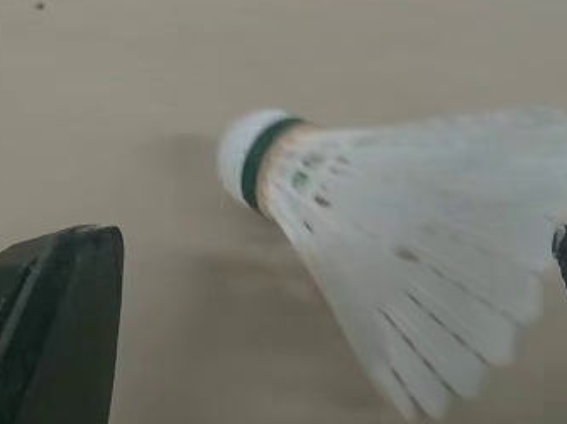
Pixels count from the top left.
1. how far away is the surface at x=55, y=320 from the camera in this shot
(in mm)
71 millimeters
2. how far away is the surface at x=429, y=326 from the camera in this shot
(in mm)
136 millimeters
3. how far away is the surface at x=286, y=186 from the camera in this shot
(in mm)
148 millimeters
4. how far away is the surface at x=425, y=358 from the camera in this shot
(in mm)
136 millimeters
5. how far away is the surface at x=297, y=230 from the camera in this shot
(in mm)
146 millimeters
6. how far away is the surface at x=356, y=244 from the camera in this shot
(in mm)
140 millimeters
